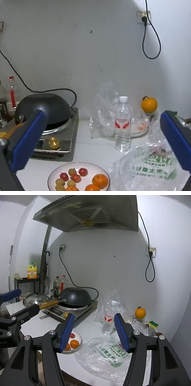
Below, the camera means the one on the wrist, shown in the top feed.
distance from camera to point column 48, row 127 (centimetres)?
About 57.8 centimetres.

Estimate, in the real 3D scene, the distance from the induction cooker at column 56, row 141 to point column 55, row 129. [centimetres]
About 10.7 centimetres.

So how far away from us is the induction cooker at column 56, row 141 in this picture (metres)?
About 0.475 metres.

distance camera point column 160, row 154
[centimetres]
About 47.8 centimetres.

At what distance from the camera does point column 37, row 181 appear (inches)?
About 15.0 inches.

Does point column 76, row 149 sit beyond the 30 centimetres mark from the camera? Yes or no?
Yes.

